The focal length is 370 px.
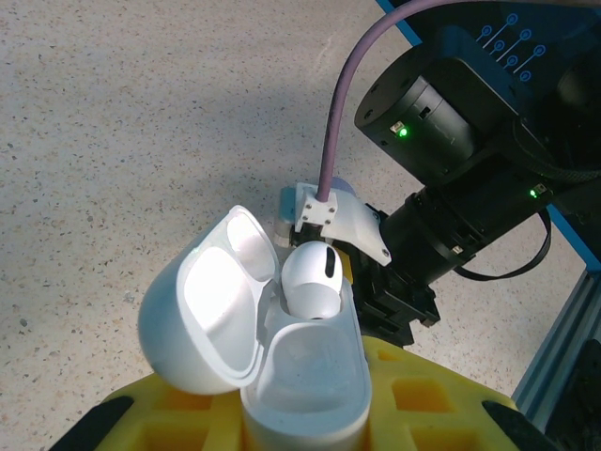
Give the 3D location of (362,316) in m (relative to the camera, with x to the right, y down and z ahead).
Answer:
(0.042, 0.062, 0.247)

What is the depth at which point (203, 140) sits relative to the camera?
0.370 metres

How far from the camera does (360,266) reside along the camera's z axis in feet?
0.826

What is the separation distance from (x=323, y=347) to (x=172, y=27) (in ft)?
1.524

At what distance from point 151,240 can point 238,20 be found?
0.348m

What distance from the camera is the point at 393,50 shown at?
2.156 ft

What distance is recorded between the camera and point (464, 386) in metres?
0.067

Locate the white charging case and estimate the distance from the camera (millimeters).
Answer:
[306,377], 64 millimeters

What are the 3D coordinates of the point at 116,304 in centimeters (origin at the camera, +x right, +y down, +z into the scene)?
(-13.4, 5.8, 26.6)

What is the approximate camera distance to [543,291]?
20.37 inches

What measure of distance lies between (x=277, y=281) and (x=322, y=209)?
0.133 m

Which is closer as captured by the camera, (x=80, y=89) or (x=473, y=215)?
(x=473, y=215)

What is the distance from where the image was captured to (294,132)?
17.21 inches

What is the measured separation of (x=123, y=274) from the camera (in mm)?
277

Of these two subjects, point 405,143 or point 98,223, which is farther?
point 98,223

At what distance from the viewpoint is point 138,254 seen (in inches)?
11.40

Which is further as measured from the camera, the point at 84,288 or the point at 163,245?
the point at 163,245

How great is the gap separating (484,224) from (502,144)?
0.054 meters
